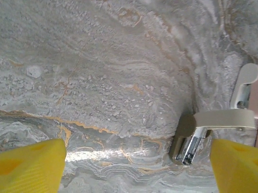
Prompt: tool tip to the shiny metal rail at (193, 146), distance please
Answer in centimetres. Digits only.
Response: 13.9

